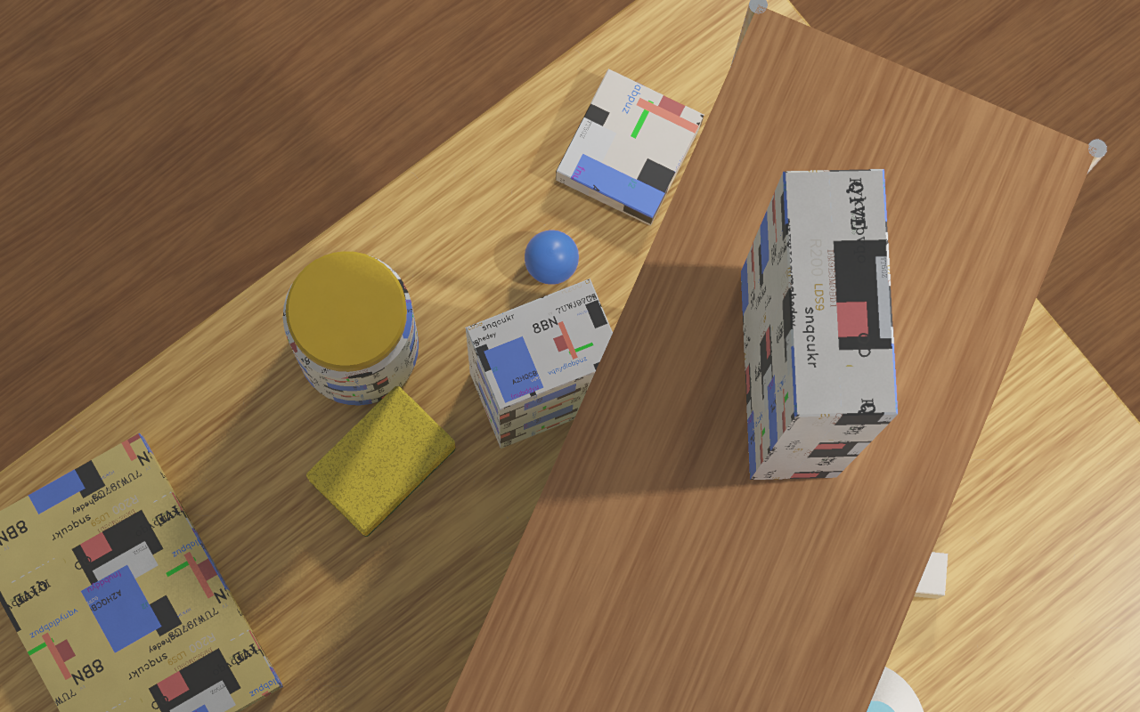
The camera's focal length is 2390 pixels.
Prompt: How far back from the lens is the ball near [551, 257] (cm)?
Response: About 172 centimeters.

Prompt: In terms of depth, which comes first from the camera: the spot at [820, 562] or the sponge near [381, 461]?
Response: The spot at [820, 562].

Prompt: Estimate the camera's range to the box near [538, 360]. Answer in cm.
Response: About 158 centimeters.

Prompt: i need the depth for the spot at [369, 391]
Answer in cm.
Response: About 168 centimeters.

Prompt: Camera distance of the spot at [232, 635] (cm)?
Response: About 168 centimeters.

